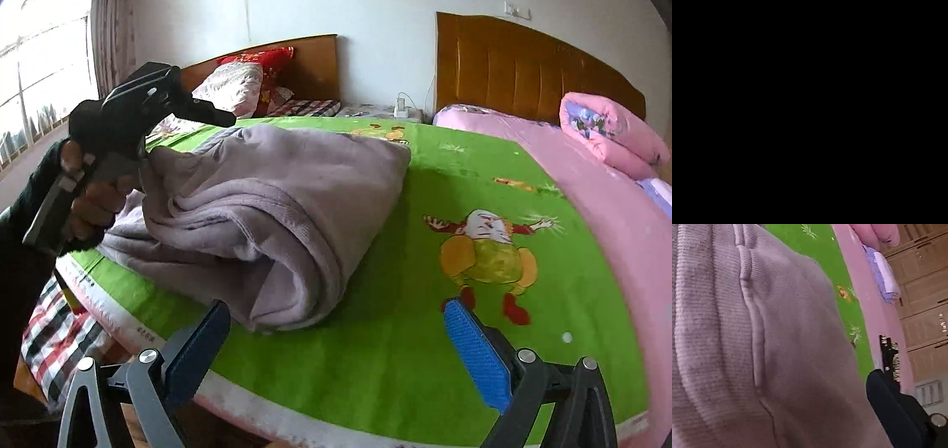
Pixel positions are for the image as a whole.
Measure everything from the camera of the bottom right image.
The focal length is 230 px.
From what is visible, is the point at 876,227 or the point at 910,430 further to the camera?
the point at 876,227

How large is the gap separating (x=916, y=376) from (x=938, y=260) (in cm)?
144.6

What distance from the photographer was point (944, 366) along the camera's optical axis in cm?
246.2

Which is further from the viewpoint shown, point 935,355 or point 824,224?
point 935,355

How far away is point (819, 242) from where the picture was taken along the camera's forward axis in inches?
16.70

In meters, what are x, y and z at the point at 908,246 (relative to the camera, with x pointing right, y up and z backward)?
(1.329, 1.111, -2.639)

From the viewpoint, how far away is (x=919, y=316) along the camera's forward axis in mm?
2616

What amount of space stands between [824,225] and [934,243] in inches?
104.73

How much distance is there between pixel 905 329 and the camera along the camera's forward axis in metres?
2.713

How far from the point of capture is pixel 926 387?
2826mm

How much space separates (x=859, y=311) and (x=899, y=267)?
258.5 centimetres

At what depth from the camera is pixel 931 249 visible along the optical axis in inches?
98.00

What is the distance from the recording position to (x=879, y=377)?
0.331 feet

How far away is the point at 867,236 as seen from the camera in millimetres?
1436

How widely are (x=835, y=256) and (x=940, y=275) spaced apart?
2588 mm

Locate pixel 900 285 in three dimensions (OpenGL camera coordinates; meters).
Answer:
(1.173, 0.610, -2.740)
